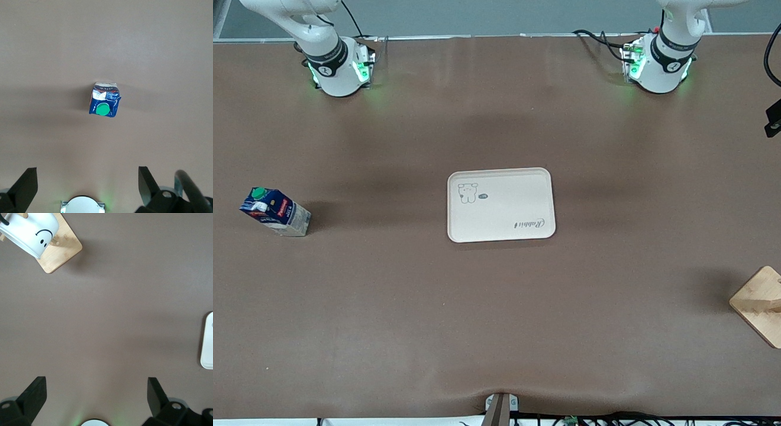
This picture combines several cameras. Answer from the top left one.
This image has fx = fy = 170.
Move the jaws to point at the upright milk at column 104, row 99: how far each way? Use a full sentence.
To point right at the upright milk at column 104, row 99, I need to shift 2.7 centimetres right and 4.7 centimetres up.

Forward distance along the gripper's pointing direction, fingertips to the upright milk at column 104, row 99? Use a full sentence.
The axial distance from the jaws to the upright milk at column 104, row 99 is 26.3 centimetres.

